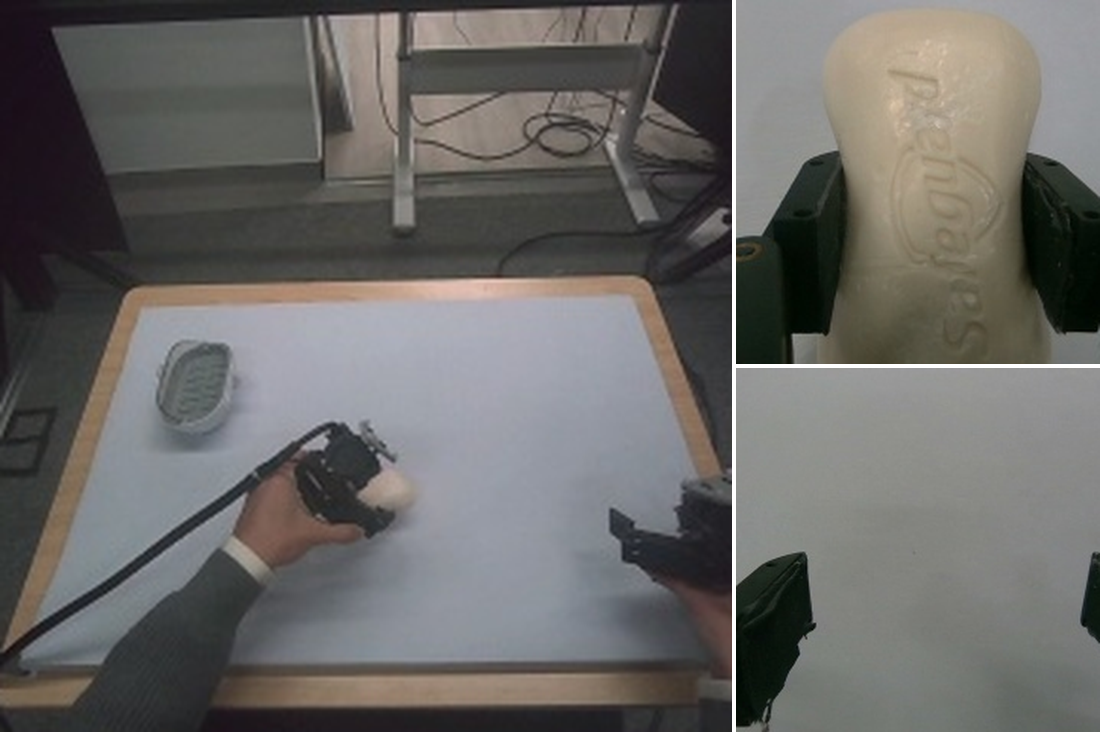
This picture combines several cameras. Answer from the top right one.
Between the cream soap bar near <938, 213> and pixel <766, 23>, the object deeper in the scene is pixel <766, 23>.
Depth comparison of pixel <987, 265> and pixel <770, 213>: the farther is pixel <770, 213>.
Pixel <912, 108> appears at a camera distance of 7.7cm.
